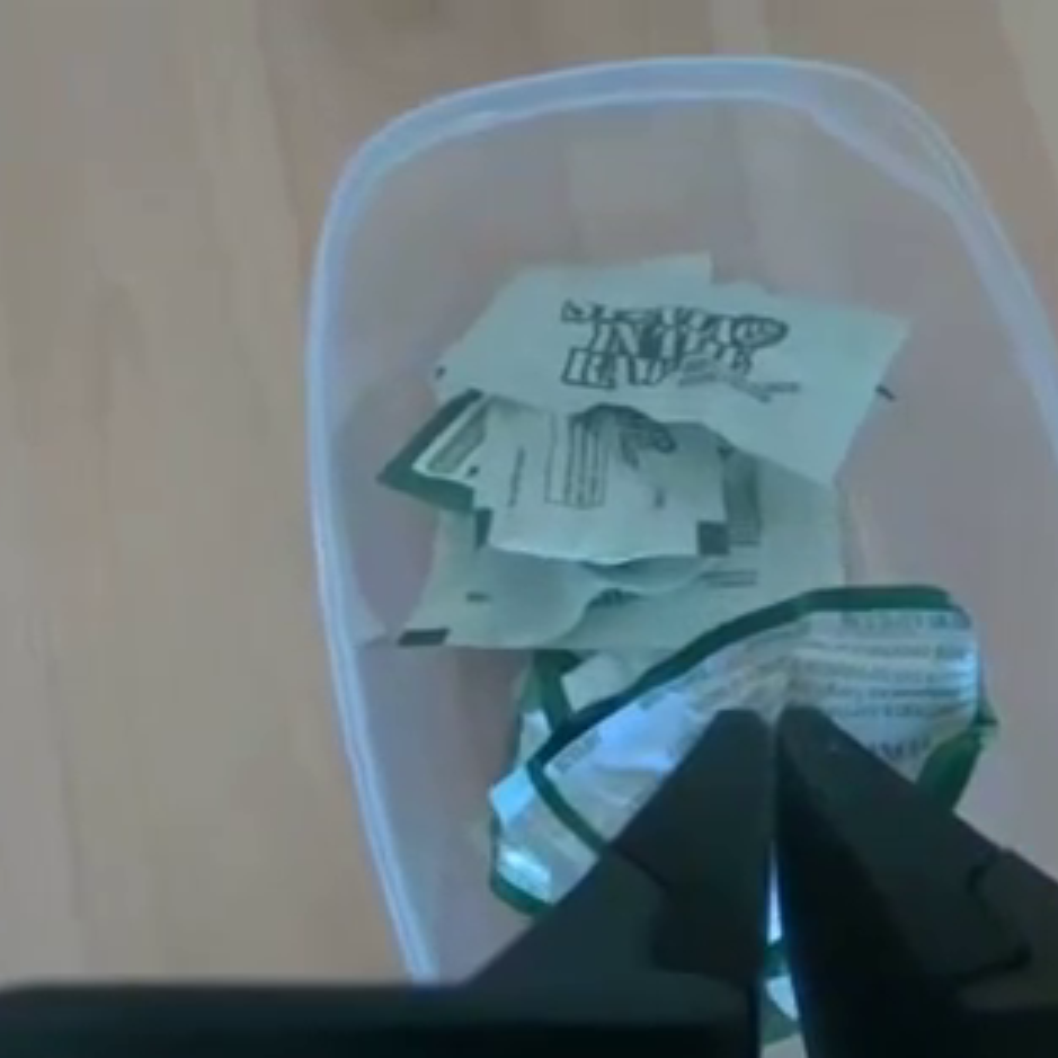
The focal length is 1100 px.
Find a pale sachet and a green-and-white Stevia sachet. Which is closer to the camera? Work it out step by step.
Pale sachet: at (728, 356), depth: about 15.6 cm
Green-and-white Stevia sachet: at (907, 691), depth: about 12.1 cm
Depths: 12.1 < 15.6
Closer: green-and-white Stevia sachet
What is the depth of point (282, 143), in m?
0.191
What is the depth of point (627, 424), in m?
0.154
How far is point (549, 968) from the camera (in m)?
0.060
